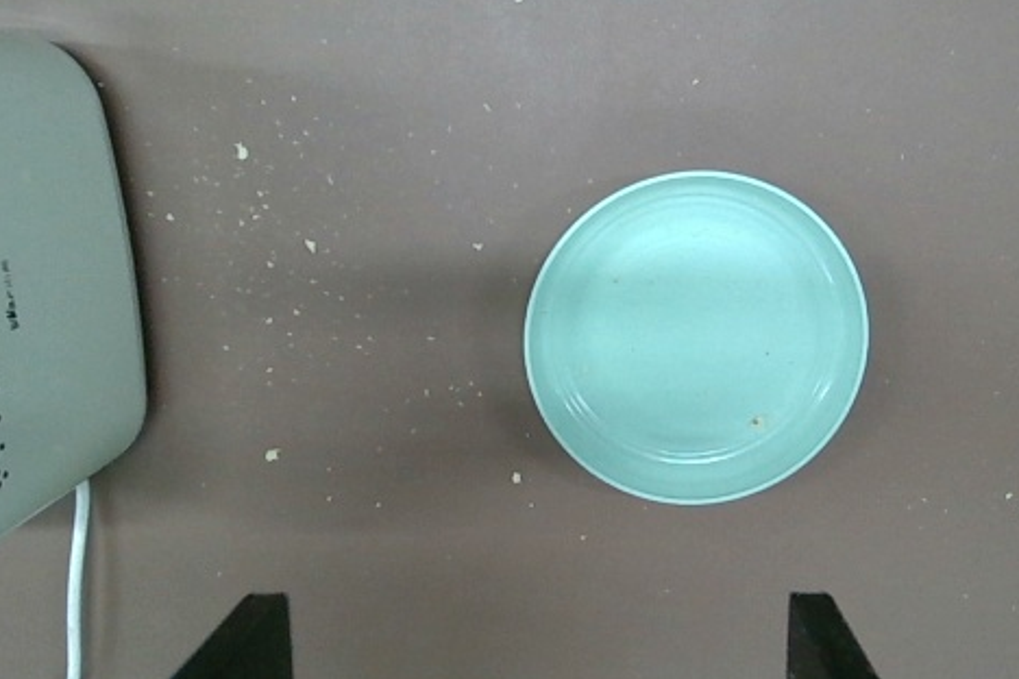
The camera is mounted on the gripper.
Input: Camera distance of the mint-green plate at pixel (x=697, y=321) (mm)? Roughly is fine.
Output: 502 mm.
Input: From this photo, how wide is the mint-green plate at pixel (x=697, y=321) (mm)? Roughly is fine.
Output: 198 mm.
